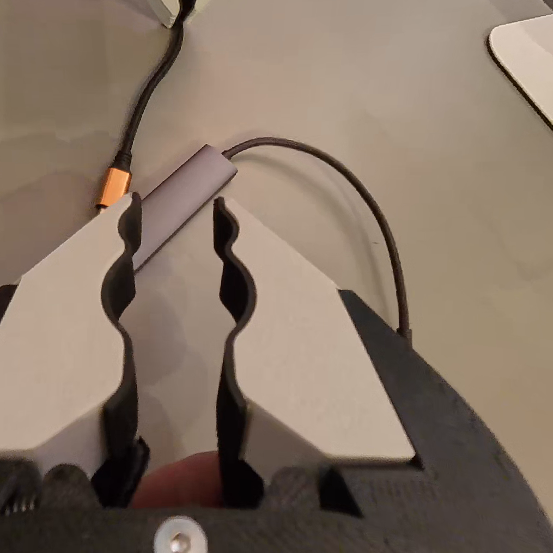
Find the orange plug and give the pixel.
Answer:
[115, 185]

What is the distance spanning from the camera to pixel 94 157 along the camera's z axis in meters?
0.19

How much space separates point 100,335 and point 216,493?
89 mm

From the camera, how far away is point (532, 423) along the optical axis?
248 millimetres

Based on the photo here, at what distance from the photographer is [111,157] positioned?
7.58 inches

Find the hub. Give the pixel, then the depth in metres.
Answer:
(187, 192), 0.197 metres

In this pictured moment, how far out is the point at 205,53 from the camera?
241 mm

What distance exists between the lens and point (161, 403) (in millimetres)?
168

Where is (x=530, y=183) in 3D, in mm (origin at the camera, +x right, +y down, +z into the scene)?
(152, -62, 322)

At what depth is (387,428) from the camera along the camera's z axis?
0.07 meters

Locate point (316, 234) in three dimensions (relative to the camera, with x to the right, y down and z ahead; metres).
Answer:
(0.015, -0.023, 0.231)

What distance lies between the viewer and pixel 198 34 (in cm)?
24.4

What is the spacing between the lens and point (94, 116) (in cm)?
19.5
